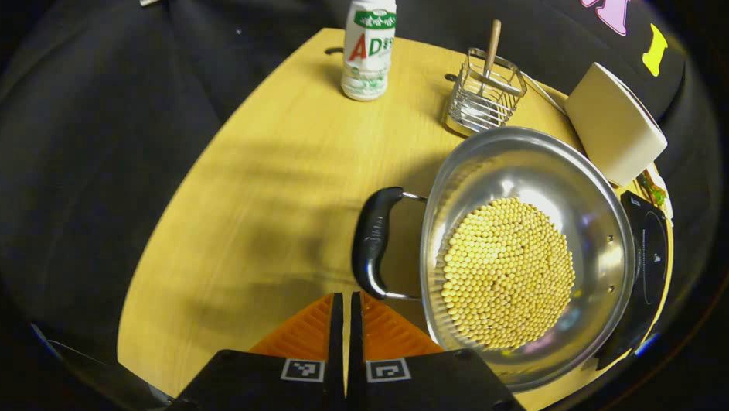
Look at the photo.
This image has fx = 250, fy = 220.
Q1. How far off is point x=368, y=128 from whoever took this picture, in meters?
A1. about 0.281 meters

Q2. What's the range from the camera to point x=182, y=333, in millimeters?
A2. about 142 millimeters

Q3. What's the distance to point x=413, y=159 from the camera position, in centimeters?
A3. about 26.8 centimeters

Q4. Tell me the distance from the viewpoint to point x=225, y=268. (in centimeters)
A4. about 18.0 centimeters

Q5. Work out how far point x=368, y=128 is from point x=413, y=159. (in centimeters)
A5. about 6.7 centimeters

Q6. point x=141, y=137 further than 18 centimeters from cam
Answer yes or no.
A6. yes

